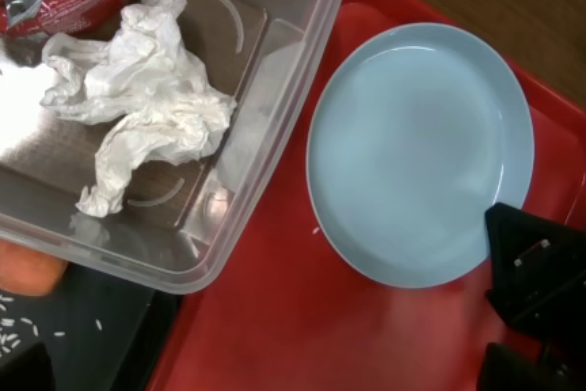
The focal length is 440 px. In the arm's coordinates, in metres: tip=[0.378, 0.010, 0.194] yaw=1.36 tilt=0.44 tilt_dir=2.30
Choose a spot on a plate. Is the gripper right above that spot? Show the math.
Plate: at (421, 137)
Where the gripper would land: (204, 259)
Error right in the picture ≈ 0.173 m
Error up in the picture ≈ 0.063 m
Picture right, in the arm's axes = (cos(yaw), sin(yaw)) = (cos(1.36), sin(1.36)) = (0.209, 0.978)
Picture up, in the arm's axes = (-sin(yaw), cos(yaw)) = (-0.978, 0.209)
Move = error right · picture right + error up · picture up = 0.173 · (0.209, 0.978) + 0.063 · (-0.978, 0.209) = (-0.025, 0.182) m
Target = tip + move = (0.378, 0.010) + (-0.025, 0.182) = (0.353, 0.192) m
Distance to move = √((-0.025)² + 0.182²) = 0.184 m
Lined up (within 0.02 m)? 0.184 ≥ 0.02, so no
